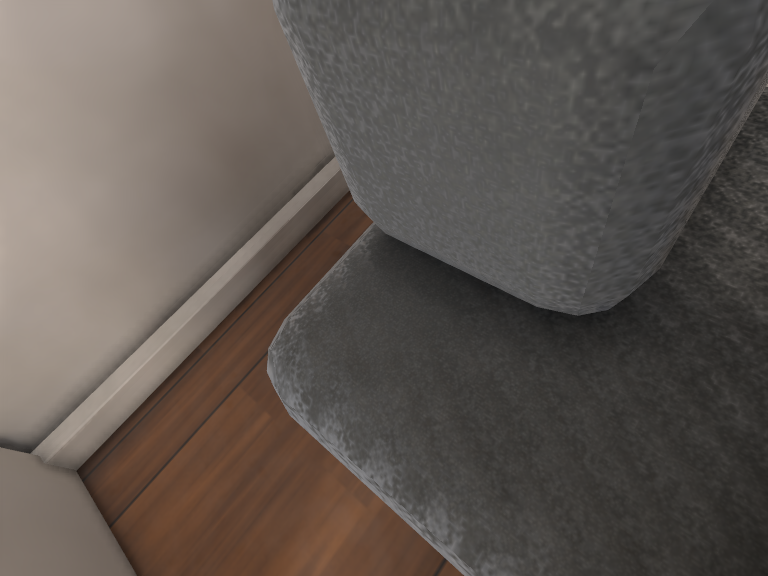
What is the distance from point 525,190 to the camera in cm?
18.3

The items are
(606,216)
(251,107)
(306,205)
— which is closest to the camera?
(606,216)

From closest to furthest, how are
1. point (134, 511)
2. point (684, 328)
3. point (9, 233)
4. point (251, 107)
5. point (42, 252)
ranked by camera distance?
point (684, 328)
point (9, 233)
point (42, 252)
point (134, 511)
point (251, 107)

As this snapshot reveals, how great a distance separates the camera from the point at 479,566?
243 millimetres

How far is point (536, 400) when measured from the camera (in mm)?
261

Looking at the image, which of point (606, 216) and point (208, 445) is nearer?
point (606, 216)

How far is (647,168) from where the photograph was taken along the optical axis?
6.03 inches

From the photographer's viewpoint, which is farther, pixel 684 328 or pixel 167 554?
pixel 167 554

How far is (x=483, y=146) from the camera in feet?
0.589

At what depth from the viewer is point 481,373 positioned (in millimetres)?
278

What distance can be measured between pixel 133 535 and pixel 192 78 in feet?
2.822

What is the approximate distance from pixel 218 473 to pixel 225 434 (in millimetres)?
72

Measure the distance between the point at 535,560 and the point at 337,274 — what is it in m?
0.245

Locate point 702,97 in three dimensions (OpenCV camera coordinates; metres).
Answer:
(0.101, -0.060, 0.130)

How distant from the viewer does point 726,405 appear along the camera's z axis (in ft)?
0.771

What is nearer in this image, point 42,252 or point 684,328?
point 684,328

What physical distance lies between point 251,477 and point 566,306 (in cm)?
71.6

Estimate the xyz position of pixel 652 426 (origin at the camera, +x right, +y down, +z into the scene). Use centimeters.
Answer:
(15.5, 8.0, 23.8)

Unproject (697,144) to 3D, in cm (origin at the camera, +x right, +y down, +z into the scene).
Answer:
(11.1, -5.1, 14.6)

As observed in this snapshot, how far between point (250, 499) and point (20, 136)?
700 mm

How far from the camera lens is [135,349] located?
939 mm

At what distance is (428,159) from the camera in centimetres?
21.1

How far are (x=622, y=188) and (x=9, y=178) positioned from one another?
2.762 ft
